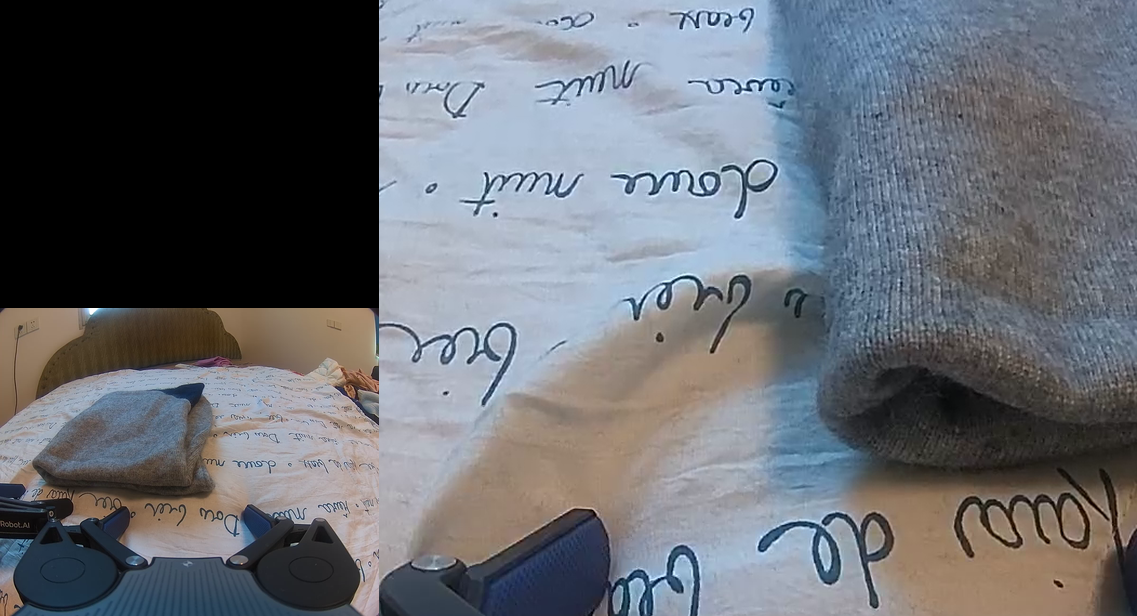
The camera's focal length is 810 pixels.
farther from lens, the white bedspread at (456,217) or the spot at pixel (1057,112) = The white bedspread at (456,217)
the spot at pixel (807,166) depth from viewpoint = 8.8 in
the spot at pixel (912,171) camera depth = 6.2 in
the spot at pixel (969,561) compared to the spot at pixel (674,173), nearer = The spot at pixel (969,561)
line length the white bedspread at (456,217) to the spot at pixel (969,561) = 6.5 in
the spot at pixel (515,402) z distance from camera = 6.1 in
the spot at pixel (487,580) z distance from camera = 3.9 in
